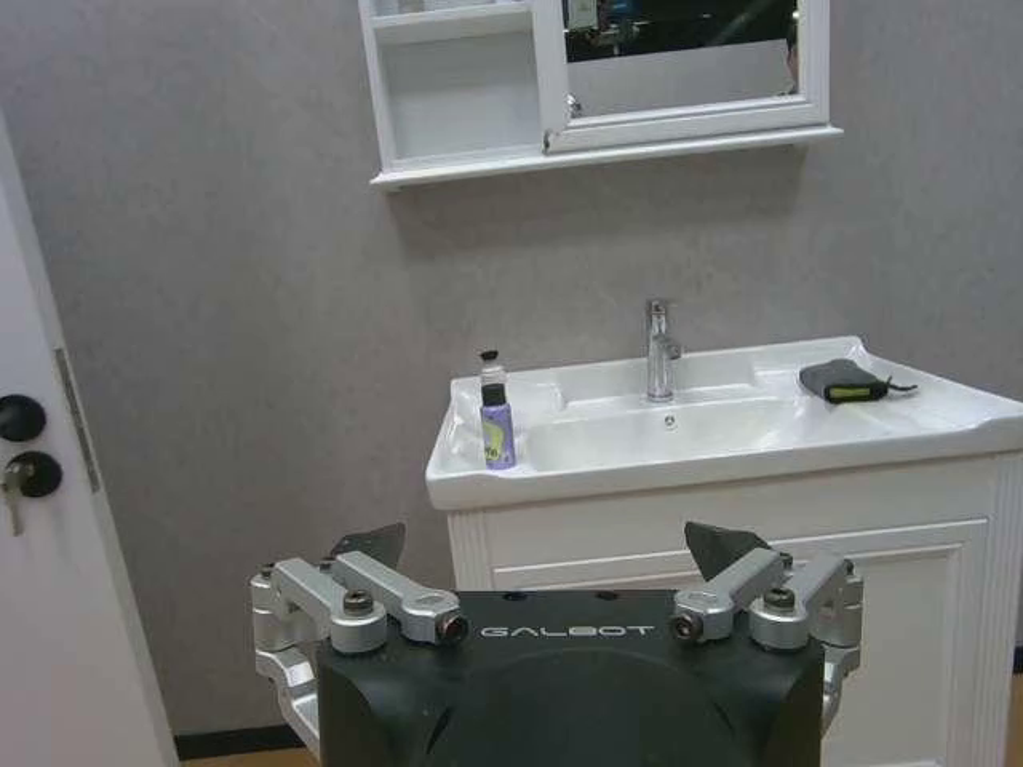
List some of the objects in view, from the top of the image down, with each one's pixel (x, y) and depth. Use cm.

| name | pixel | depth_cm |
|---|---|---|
| white mirror cabinet | [461, 88] | 110.6 |
| silver faucet | [662, 350] | 115.6 |
| clear bottle | [493, 373] | 98.5 |
| dark gray pouch | [841, 381] | 106.2 |
| purple bottle | [496, 413] | 89.5 |
| white sink | [734, 414] | 111.7 |
| black door knob | [23, 419] | 66.5 |
| black door knob | [39, 473] | 67.8 |
| silver key | [15, 475] | 66.4 |
| white door | [79, 687] | 73.7 |
| white door | [911, 702] | 90.4 |

